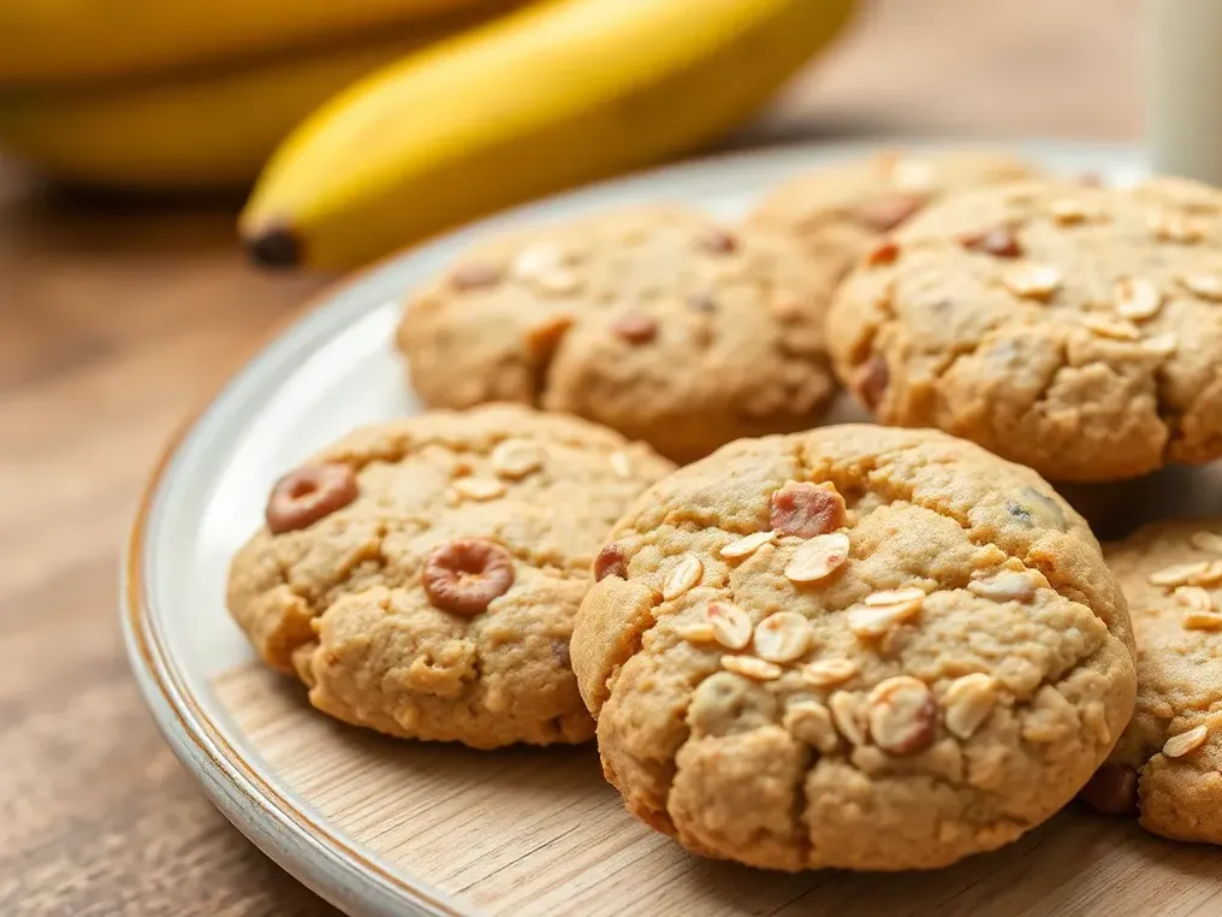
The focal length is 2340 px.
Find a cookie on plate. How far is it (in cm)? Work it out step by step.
Location: (853, 652)
Endpoints: (573, 657), (1127, 643)
Span in pixels = √((1127 - 573)² + (657 - 643)²) = 554 px
Real span ≈ 6.8 cm
Distance from the camera = focal length × real span / span in pixels = 2340 × 6.8 / 554 = 28.7 cm
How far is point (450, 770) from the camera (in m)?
0.313
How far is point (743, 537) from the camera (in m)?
0.301
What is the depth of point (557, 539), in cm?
32.6
